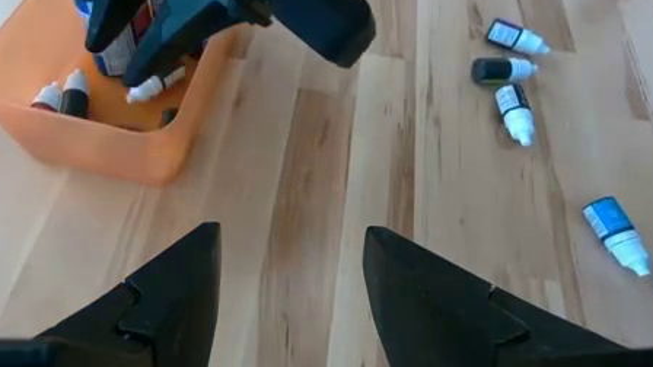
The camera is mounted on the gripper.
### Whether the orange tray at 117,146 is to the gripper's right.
No.

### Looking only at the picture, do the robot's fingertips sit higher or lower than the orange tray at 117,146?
Lower.

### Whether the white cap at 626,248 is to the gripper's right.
Yes.

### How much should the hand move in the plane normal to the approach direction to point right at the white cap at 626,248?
Right 20.9 cm, down 8.5 cm.

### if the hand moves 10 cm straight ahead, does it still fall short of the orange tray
Yes.

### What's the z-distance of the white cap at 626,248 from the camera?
Around 27.9 cm.

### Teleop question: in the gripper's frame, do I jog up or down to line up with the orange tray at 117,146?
Down.

